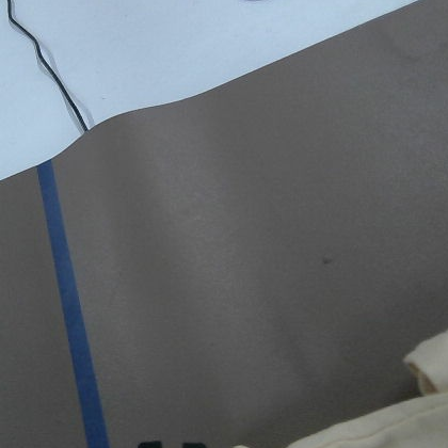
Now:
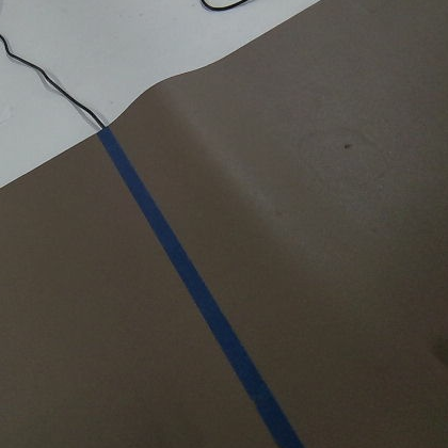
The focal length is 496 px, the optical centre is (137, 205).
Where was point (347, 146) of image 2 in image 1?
[325, 262]
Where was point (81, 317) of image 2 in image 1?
out of view
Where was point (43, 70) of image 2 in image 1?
[39, 45]
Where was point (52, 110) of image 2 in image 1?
[39, 96]
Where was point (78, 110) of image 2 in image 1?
[65, 102]
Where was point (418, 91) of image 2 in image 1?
[444, 199]
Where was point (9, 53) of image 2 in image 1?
[10, 17]
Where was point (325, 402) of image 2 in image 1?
out of view
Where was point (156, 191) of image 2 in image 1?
[80, 264]
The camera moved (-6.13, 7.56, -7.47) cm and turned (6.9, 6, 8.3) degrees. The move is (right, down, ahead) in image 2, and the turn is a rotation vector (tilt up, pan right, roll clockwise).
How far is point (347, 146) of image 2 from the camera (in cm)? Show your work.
Match in image 1: (325, 262)
Lens distortion: small
Corrected for the turn = (325, 262) rotated by (-6.9, -6, -8.3) degrees = (281, 297)
Shift in y = 297 − 146 = 151 px
Pixels from centre = 297 − 205 = 92 px
Depth = (focal length × move down − pixels from centre × move ahead) ÷ shift = (496 × 7.56 − 92 × (-7.47)) ÷ 151 = (3749.76 − (-687.24)) ÷ 151 = 4437 ÷ 151 = 29.4 cm
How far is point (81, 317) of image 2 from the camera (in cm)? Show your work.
Match in image 1: out of view, so can't triangulate
Depth ≈ 29.2 cm
